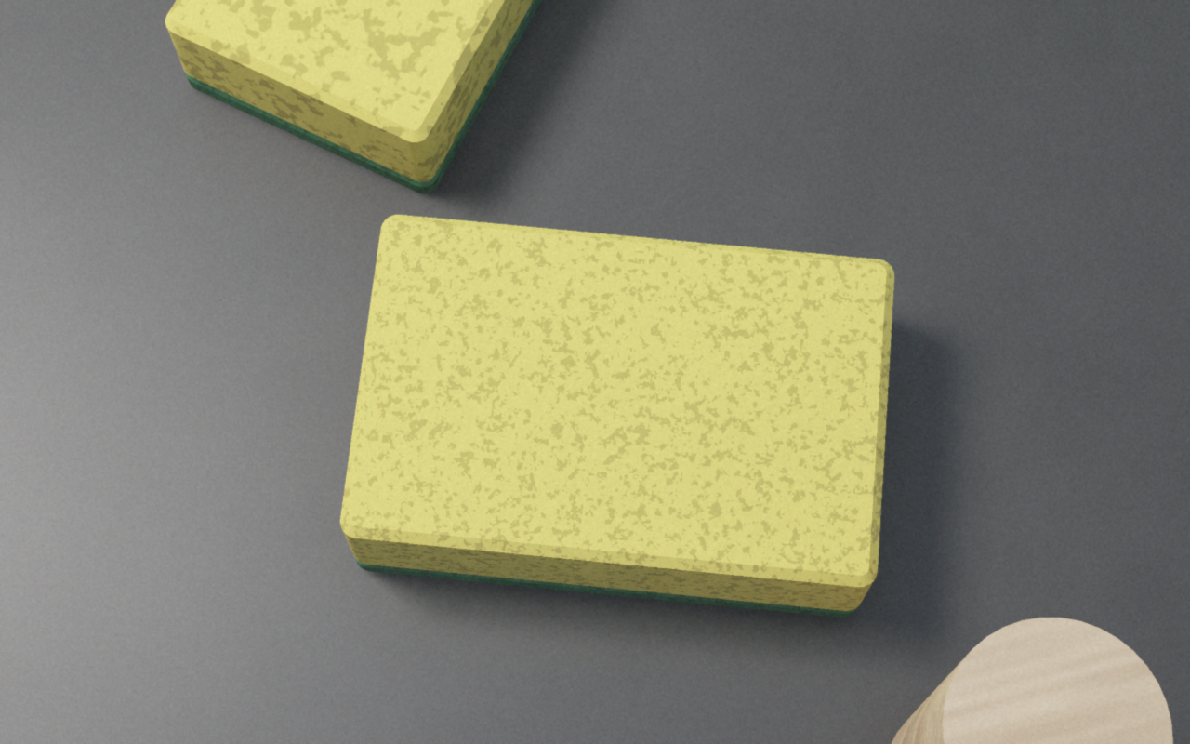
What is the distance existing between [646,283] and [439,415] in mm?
53

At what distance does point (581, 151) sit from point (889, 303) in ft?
0.292

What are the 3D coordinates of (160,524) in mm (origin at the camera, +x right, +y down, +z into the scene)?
(-97, 34, 472)

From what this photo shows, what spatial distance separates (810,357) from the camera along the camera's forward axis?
45.0 cm

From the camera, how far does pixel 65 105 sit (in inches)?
19.84

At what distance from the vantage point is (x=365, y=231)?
0.494m

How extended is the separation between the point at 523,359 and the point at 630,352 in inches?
0.89

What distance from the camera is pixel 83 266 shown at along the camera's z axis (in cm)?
49.1

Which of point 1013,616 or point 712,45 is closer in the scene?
point 1013,616

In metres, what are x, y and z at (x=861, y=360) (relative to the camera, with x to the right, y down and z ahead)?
(0.056, -0.002, 0.449)

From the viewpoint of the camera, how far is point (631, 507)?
43.9cm

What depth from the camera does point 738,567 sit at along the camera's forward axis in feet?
1.430

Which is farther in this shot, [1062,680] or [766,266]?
[766,266]

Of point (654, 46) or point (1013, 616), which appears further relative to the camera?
point (654, 46)

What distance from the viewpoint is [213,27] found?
47.5 centimetres

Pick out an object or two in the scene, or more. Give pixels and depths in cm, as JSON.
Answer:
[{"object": "sponge", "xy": [622, 416], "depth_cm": 44.5}]

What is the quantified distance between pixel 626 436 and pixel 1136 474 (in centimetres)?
12.0

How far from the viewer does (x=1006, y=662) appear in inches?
15.04
